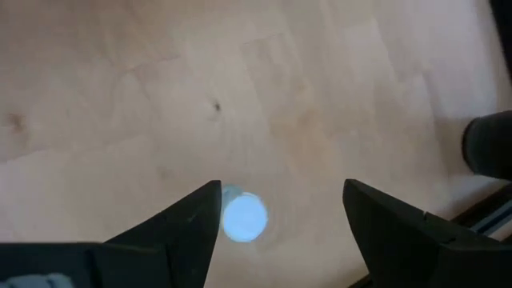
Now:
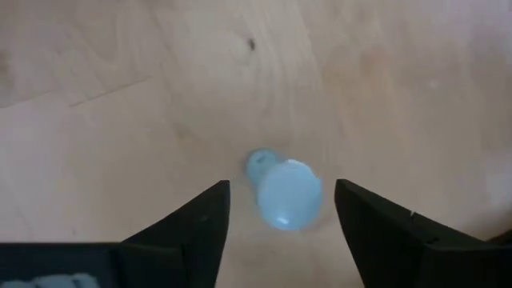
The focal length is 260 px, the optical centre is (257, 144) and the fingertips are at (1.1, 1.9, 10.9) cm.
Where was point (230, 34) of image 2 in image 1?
[202, 100]
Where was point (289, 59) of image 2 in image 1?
[246, 117]
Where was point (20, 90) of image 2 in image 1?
[34, 143]
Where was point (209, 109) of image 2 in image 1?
[185, 155]
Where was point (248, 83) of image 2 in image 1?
[215, 135]
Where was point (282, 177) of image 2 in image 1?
[238, 206]
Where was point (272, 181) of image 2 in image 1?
[231, 209]
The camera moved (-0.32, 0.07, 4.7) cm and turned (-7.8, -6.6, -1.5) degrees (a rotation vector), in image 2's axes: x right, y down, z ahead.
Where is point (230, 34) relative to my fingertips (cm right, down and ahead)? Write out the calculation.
Match in image 1: (202, 100)
Lens distortion: small
With the camera's turn undone = (202, 100) rotated by (7.8, 6.6, 1.5) degrees = (233, 63)
Parallax in y = 63 - 34 = 29 px
Pixels from centre = 63 - 144 = -81 px
Depth = (focal length * move down - pixels from centre * move ahead) / parallax = (260 * 0.07 - (-81) * 4.7) / 29 = (18.2 - (-380.7)) / 29 = 398.9 / 29 = 13.8 cm
Right of the camera = (x - centre x) * depth / focal length = (230 - 257) * 13.8 / 260 = -1.4 cm
Down from the camera = (y - centre y) * depth / focal length = (34 - 144) * 13.8 / 260 = -5.8 cm
From the fingertips = (right, down, depth) - fingertips = (-1.4, -5.8, 13.8) - (1.1, 1.9, 10.9) = (-2.5, -7.7, 2.9) cm
Between the fingers? no
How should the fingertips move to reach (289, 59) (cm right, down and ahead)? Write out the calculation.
Match in image 1: (246, 117)
Lens distortion: small
With the camera's turn undone = (246, 117) rotated by (7.8, 6.6, 1.5) degrees = (277, 80)
Parallax in y = 80 - 59 = 21 px
Pixels from centre = 80 - 144 = -64 px
Depth = (focal length * move down - pixels from centre * move ahead) / parallax = (260 * 0.07 - (-64) * 4.7) / 21 = (18.2 - (-300.8)) / 21 = 319 / 21 = 15.2 cm
Right of the camera = (x - centre x) * depth / focal length = (289 - 257) * 15.2 / 260 = 1.9 cm
Down from the camera = (y - centre y) * depth / focal length = (59 - 144) * 15.2 / 260 = -5.0 cm
From the fingertips = (right, down, depth) - fingertips = (1.9, -5.0, 15.2) - (1.1, 1.9, 10.9) = (0.8, -6.9, 4.3) cm
Between the fingers? no
